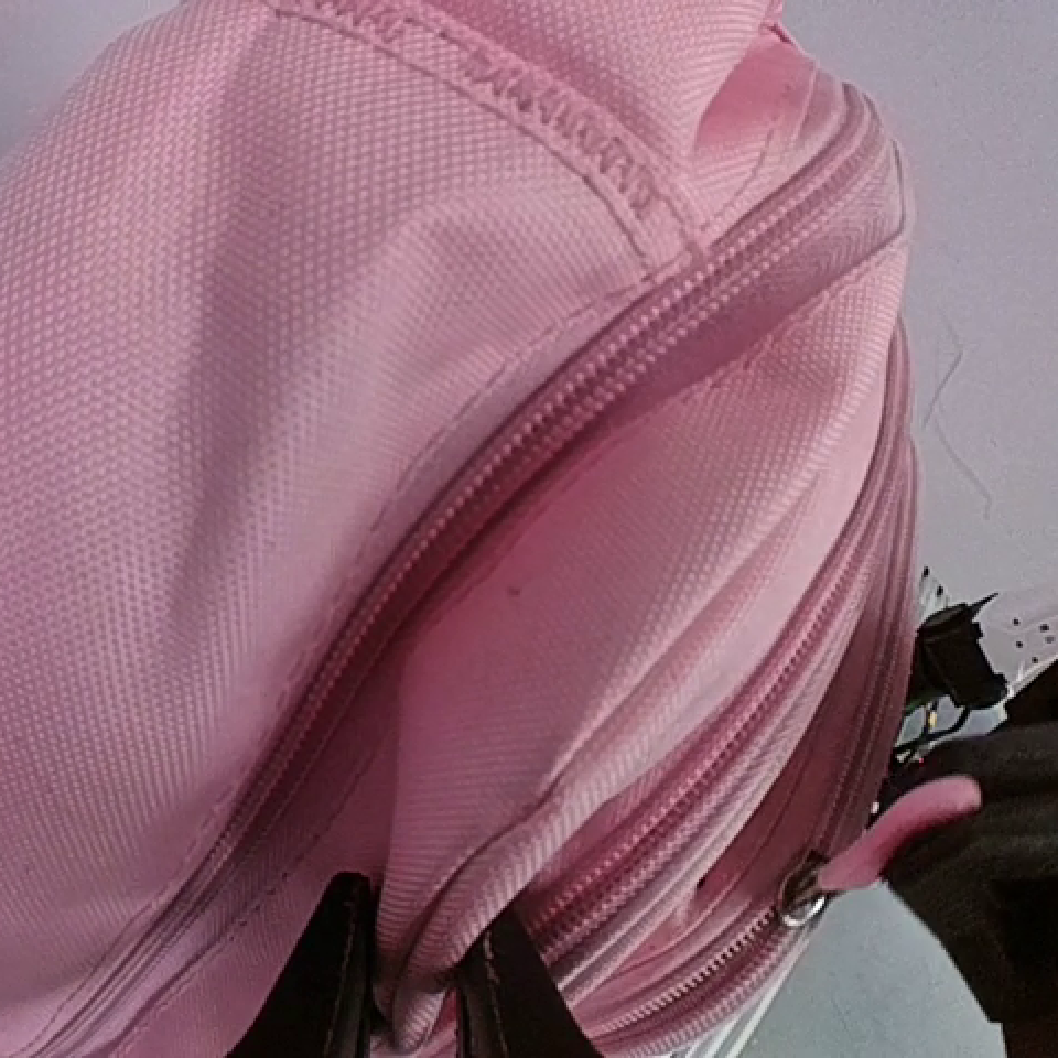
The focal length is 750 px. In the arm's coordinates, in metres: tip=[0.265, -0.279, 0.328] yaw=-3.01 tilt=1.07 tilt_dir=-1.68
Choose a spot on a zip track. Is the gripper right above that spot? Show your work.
Zip track: pixel (620, 373)
Going straight down, the gripper lands at: (426, 895)
Gap right in the image ≈ 0.000 m
Gap up in the image ≈ 0.048 m
Image right, in the arm's axes = (cos(yaw), sin(yaw)) = (cos(-3.01), sin(-3.01)) = (-0.991, -0.131)
Image up, in the arm's axes = (-sin(yaw), cos(yaw)) = (0.131, -0.991)
Move = gap right · image right + gap up · image up = 0.000 · (-0.991, -0.131) + 0.048 · (0.131, -0.991) = (0.006, -0.048) m
Target = tip + move = (0.265, -0.279) + (0.006, -0.048) = (0.271, -0.327) m
Distance to move = √(0.006² + (-0.048)²) = 0.048 m
Lined up (within 0.02 m)? 0.048 ≥ 0.02, so no
